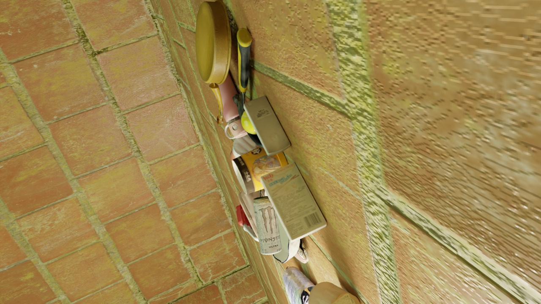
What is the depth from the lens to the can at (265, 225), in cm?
102.0
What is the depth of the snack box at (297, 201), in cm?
83.9
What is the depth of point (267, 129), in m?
0.84
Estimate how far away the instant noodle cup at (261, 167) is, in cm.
96.5
